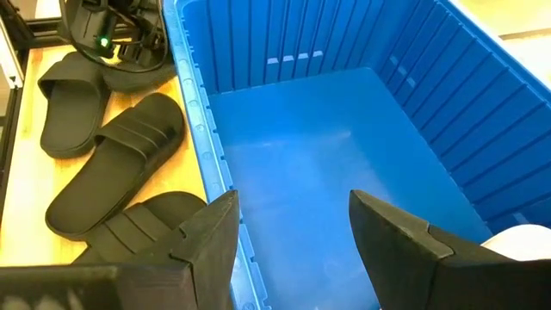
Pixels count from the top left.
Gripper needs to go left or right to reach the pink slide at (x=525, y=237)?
right
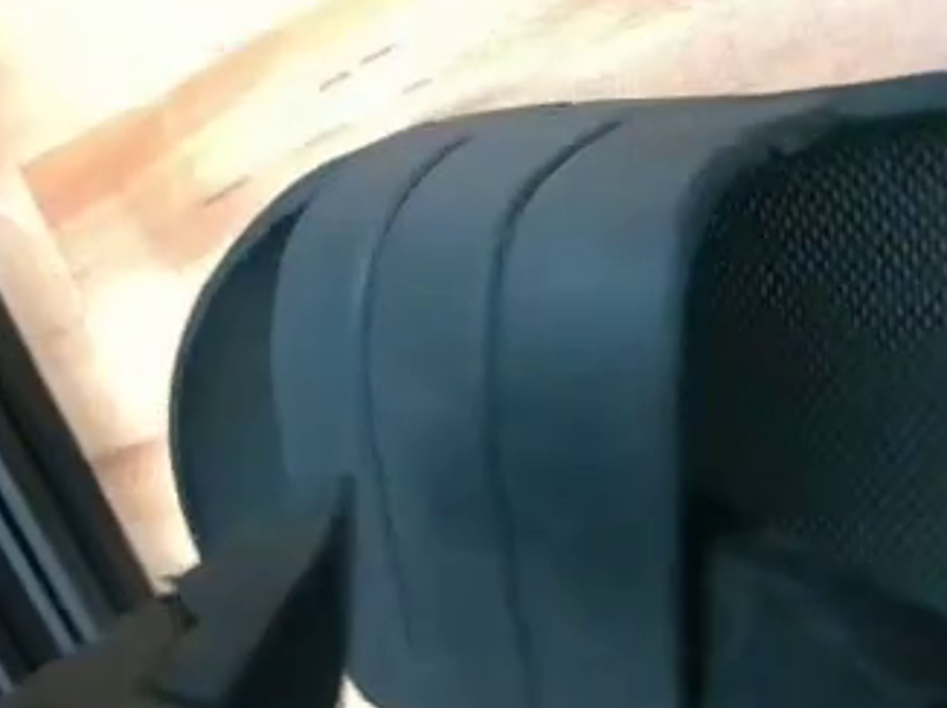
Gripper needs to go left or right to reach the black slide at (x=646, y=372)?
right
